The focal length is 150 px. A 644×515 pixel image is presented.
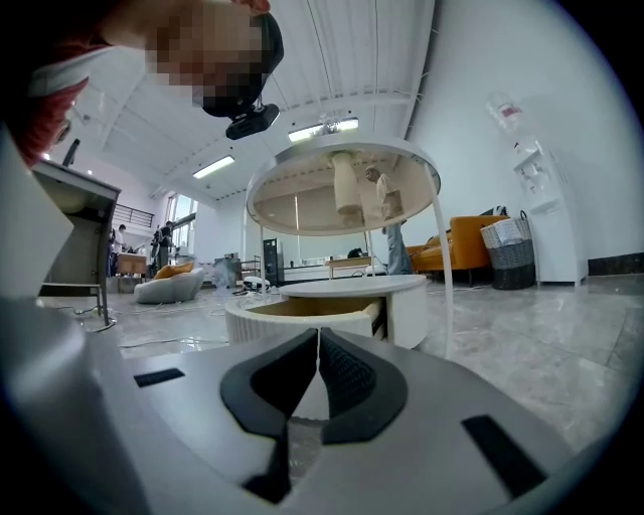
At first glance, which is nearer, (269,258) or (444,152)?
(444,152)

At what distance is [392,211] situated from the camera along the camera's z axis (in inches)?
20.51

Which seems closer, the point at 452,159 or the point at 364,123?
the point at 452,159

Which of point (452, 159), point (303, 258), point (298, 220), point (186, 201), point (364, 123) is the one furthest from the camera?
point (186, 201)

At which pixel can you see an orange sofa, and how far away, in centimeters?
(462, 245), 86.6 centimeters

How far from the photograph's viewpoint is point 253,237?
13.300 ft

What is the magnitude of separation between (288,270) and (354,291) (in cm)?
350.7

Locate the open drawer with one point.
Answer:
[302, 317]

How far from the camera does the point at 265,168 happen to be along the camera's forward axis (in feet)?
0.81

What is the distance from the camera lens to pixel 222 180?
10.847 feet

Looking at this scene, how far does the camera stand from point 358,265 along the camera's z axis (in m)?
2.69

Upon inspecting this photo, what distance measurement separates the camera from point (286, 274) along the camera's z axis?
3.62 m

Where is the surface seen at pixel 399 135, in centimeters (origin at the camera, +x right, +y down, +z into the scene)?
(147.8, -239.0, 232.8)

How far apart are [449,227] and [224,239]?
17.419 feet

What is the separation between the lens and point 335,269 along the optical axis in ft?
10.03

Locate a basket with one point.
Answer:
(509,241)

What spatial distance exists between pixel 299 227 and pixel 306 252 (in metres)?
3.22

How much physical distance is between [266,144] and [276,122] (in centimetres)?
58.4

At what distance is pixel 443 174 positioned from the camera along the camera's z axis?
1.67m

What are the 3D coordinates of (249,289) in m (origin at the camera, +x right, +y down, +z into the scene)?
(-1.108, 0.473, 2.076)
